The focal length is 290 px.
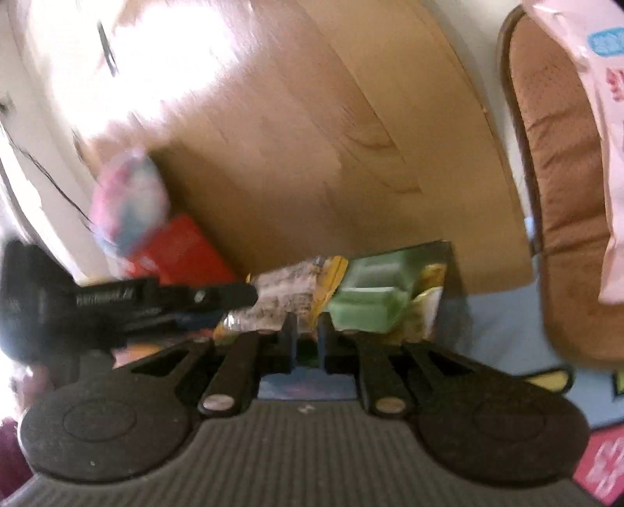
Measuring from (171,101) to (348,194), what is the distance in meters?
0.266

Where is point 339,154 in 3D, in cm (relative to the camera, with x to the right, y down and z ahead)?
(3.5, -9.4, 27.2)

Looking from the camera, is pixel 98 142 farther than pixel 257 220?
Yes

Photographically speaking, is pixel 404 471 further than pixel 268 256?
No

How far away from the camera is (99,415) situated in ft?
0.139

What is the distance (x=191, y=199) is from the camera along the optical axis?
0.433 meters

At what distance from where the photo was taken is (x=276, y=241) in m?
0.399

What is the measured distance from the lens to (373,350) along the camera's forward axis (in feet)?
0.268

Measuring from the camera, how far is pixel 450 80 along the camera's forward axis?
0.179m

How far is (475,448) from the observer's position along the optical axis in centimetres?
3.7

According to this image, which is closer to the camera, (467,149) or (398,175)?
(467,149)

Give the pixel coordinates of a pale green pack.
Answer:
[366,296]

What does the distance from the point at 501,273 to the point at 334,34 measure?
0.273 m

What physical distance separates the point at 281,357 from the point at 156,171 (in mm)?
413

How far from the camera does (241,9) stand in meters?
0.205

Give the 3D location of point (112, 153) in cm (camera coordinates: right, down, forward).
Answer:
(-38.1, -19.4, 46.6)

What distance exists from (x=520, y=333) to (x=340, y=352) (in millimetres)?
186

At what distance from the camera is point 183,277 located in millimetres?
402

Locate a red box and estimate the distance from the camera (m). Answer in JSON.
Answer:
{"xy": [183, 254], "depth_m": 0.409}
